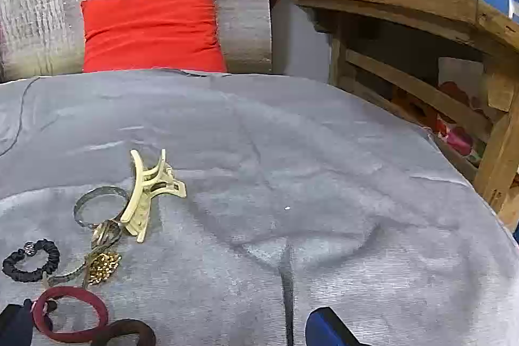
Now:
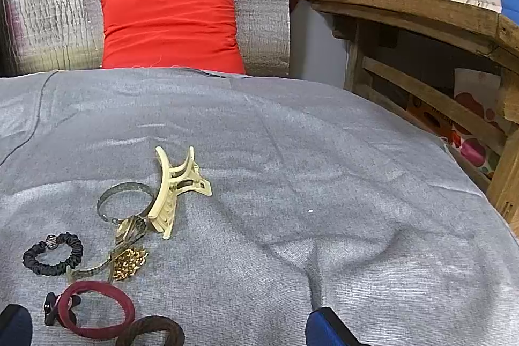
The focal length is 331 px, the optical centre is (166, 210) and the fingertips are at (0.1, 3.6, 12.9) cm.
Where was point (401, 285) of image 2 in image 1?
[380, 281]
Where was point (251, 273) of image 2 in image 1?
[222, 273]
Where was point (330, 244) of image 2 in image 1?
[304, 241]
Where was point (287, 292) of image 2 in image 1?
[259, 291]
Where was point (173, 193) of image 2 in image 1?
[147, 196]
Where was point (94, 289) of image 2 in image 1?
[69, 294]
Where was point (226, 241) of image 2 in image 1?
[198, 242]
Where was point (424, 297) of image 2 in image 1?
[404, 292]
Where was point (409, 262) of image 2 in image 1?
[388, 256]
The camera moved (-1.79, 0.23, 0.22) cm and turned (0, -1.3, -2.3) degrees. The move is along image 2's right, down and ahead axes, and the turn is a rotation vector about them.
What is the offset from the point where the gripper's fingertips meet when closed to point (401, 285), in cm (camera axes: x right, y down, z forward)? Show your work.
In image 1: (380, 281)
Lens distortion: too large to triangulate
Depth by eye ≈ 20.8 cm
Right of the camera ≈ 18.6 cm
Down from the camera ≈ 6.0 cm
From the fingertips = (right, down, depth) − fingertips = (18.6, 6.0, 20.8) − (0.1, 3.6, 12.9) = (18.5, 2.4, 7.9) cm
Between the fingers? no
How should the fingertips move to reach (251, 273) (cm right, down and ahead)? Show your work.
In image 1: (222, 273)
Lens distortion: small
With the camera's turn undone = (222, 273) rotated by (0, 1.3, 2.3) degrees = (227, 276)
Parallax in x = 227 − 251 = -24 px
Pixels from centre = 227 − 166 = 61 px
Depth = (focal length × move right − pixels from centre × move ahead) / parallax = (331 × (-1.79) − 61 × 0.22) / (-24) = (-592.49 − 13.42) / (-24) = -605.91 / (-24) = 25.2 cm
Right of the camera ≈ 6.7 cm
Down from the camera ≈ 5.0 cm
From the fingertips = (right, down, depth) − fingertips = (6.7, 5.0, 25.2) − (0.1, 3.6, 12.9) = (6.6, 1.4, 12.3) cm
Between the fingers? no
